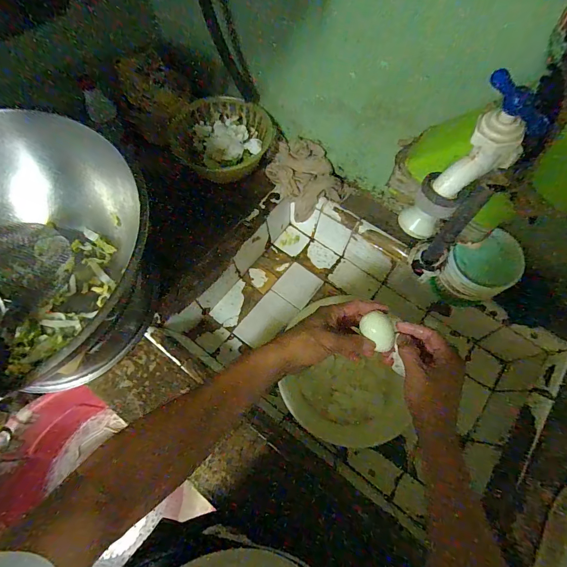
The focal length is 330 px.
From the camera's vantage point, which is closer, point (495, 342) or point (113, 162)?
point (113, 162)

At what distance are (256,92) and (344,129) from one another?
18.9 cm

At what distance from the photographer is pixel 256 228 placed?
69.0 centimetres

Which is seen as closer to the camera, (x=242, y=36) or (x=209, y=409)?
(x=209, y=409)

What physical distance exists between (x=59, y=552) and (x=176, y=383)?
234mm

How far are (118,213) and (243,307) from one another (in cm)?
30.3

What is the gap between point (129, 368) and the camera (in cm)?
54.6

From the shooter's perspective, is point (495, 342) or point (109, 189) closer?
point (109, 189)

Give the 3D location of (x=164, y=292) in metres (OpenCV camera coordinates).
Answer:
(-0.217, 0.017, 0.605)

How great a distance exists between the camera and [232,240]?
0.666 metres

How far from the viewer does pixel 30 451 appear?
0.738 metres

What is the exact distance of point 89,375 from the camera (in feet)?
1.740

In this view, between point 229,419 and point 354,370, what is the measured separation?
249mm

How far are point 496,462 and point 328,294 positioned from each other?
1.348 feet

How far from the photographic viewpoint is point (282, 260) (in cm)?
75.3

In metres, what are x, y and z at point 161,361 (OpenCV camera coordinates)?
(-0.203, 0.131, 0.552)

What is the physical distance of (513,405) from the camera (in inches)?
22.39

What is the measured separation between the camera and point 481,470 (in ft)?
1.715

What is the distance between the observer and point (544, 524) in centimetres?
46.9

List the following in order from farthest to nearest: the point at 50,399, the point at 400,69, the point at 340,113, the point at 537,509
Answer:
1. the point at 50,399
2. the point at 340,113
3. the point at 400,69
4. the point at 537,509

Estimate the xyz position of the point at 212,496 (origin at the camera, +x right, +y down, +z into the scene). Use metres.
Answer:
(-0.102, 0.308, 0.481)

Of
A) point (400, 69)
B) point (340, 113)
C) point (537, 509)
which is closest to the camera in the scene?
point (537, 509)

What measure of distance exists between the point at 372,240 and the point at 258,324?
0.978 ft
